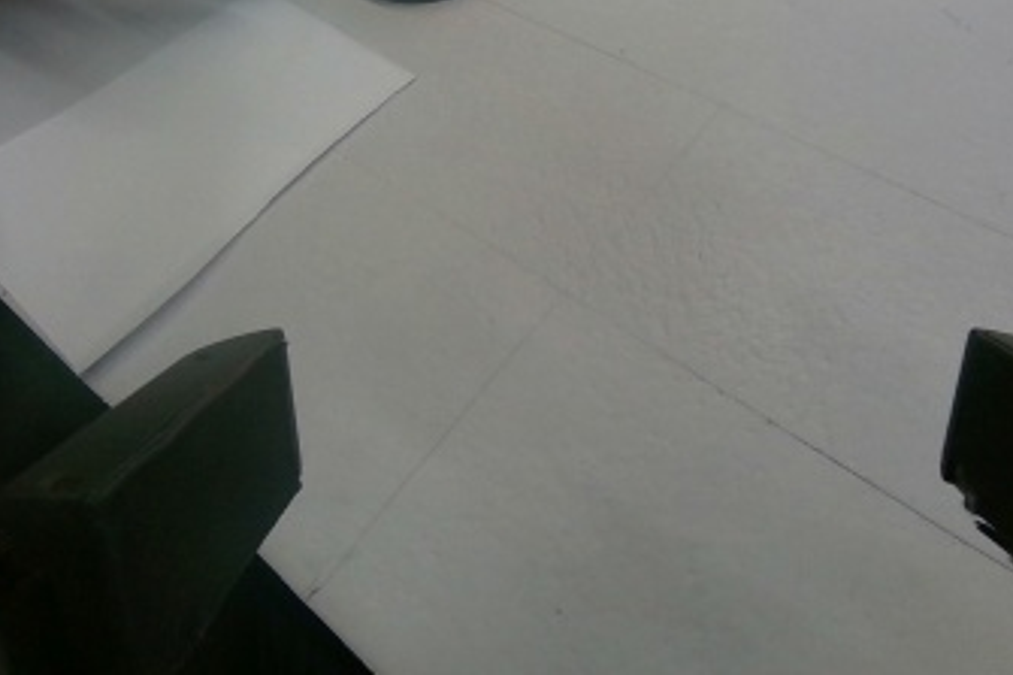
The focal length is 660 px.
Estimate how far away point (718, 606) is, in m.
0.15
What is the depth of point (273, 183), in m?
0.23
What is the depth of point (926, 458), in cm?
16.7
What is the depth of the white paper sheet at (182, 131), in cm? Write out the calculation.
Real span: about 14.7 cm
Edges: (6, 289), (309, 19)
Span in the image = sqrt((309 - 6)^2 + (289 - 19)^2) = 406 px
Distance = focal length * real span / span in the image = 660 * 14.7 / 406 = 23.9 cm
